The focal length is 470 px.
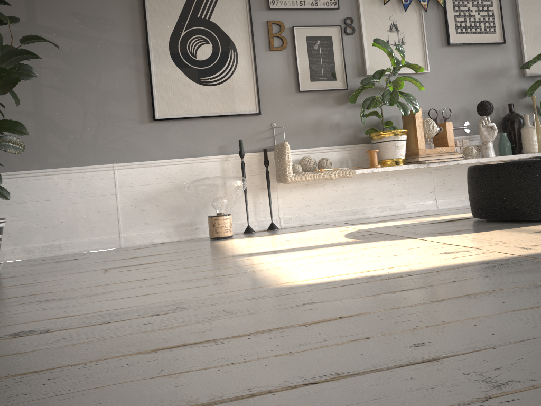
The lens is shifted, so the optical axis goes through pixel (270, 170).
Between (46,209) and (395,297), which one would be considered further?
(46,209)

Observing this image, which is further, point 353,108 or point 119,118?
point 353,108

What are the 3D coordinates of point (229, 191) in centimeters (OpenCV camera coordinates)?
(-28, 13, 310)

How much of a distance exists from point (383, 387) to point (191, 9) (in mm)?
3285

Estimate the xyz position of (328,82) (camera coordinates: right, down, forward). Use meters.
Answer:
(0.47, -0.71, 3.76)

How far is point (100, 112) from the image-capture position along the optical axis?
11.0 ft

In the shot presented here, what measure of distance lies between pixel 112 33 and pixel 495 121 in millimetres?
3273

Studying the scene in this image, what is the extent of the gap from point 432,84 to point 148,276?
3029mm

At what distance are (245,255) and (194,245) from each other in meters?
0.73

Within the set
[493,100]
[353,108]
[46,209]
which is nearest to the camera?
[46,209]

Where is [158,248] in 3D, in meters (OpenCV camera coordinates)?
(-0.72, 0.50, 2.99)

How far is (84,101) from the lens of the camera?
3.33m

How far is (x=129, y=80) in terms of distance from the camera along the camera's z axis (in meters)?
3.41

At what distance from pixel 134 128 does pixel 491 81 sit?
10.1 feet

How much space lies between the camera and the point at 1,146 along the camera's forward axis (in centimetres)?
270

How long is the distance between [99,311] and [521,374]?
117 cm

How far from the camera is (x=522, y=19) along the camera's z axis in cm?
424

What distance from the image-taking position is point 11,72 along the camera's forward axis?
8.00ft

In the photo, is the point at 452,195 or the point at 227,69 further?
the point at 452,195

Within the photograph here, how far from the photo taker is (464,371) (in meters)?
0.77

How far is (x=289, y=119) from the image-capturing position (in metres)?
3.69

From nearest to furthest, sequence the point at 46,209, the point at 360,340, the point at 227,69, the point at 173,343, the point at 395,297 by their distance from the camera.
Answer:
the point at 360,340 < the point at 173,343 < the point at 395,297 < the point at 46,209 < the point at 227,69

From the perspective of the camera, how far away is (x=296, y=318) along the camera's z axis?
115 centimetres
